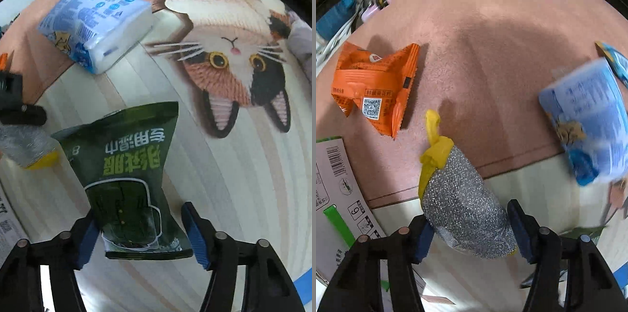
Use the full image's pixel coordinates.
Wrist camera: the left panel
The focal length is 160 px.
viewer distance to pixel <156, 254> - 3.9 inches
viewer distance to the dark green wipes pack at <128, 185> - 3.3 inches
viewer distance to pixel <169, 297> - 6.0 inches
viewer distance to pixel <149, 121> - 3.4 inches
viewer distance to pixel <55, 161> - 5.4 inches
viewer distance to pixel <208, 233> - 3.0 inches
